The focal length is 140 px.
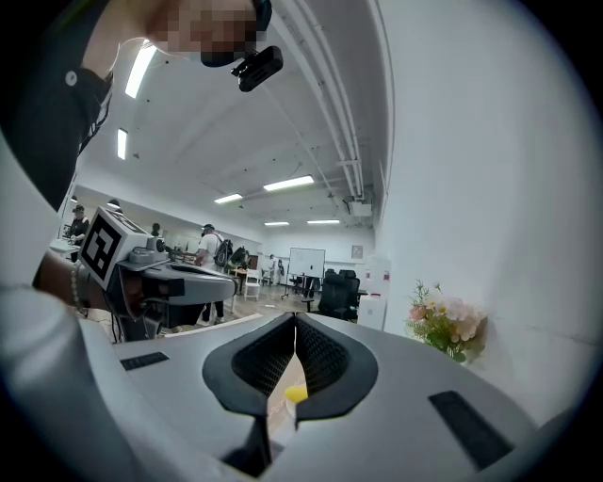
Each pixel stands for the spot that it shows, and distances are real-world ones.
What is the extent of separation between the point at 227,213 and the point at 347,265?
4959 mm

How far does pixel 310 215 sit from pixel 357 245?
2.05m

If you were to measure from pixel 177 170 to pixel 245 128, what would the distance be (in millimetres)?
3233

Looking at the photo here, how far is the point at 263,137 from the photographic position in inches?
102.26

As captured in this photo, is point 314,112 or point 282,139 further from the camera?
point 282,139

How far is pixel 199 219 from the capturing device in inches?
181.91

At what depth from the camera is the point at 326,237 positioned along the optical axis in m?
5.14

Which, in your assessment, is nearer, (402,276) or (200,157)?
(402,276)

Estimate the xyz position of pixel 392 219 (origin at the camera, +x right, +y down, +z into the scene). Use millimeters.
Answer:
(1040, -237, 1402)

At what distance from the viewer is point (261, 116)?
82.65 inches

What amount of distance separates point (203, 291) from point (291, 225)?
5.25m

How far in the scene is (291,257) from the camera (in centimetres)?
462.5

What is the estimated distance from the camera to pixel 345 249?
4924 mm

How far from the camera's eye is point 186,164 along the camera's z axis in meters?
3.35

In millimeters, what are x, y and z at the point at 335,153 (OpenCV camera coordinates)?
(809, -1916, 2768)

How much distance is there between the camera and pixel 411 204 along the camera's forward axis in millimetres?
700

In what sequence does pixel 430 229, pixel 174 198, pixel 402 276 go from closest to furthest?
1. pixel 430 229
2. pixel 402 276
3. pixel 174 198

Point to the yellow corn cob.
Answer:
(295, 394)
